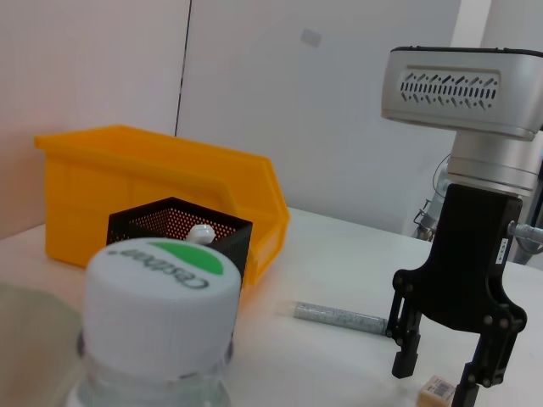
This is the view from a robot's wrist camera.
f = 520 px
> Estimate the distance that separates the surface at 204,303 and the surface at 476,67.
0.230 m
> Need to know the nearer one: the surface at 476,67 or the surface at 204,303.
the surface at 204,303
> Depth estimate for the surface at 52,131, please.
0.559 m
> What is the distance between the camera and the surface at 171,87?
0.793 m
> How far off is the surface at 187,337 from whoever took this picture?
0.099 m
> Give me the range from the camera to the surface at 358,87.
0.771 m
